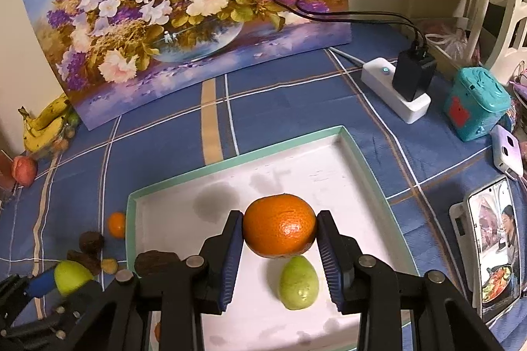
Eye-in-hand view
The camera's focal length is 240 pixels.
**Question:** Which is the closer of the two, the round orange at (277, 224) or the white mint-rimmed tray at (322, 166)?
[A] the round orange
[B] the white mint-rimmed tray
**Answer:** [A] the round orange

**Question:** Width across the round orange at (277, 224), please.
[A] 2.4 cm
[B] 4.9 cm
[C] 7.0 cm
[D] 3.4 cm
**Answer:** [D] 3.4 cm

